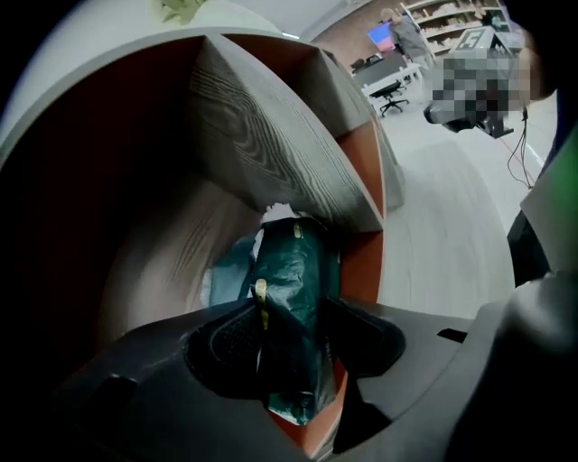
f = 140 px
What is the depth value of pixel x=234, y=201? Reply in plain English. Its depth is about 15.9 cm.
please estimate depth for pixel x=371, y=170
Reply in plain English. About 17.9 cm.
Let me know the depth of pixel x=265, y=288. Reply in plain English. I'd estimate 7.6 cm.
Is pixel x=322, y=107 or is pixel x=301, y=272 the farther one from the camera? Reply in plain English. Pixel x=322, y=107 sits farther back.
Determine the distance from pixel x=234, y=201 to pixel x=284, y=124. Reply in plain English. That's roughly 11.6 cm.
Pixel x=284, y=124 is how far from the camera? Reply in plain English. It's 6.8 cm away.
